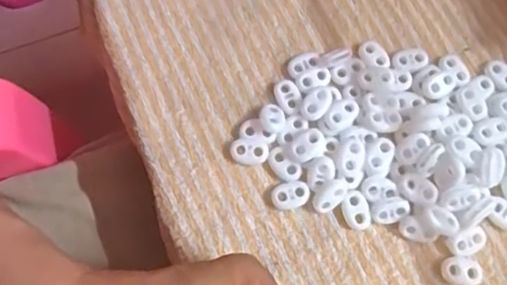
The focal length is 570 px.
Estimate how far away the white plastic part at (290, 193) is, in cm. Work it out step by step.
Opposite edges: (270, 195), (310, 195)
Actual size: about 2.3 cm
Size in the image = 310 - 270 = 40 px
Depth = focal length * actual size / size in the image = 570 * 2.3 / 40 = 32.8 cm
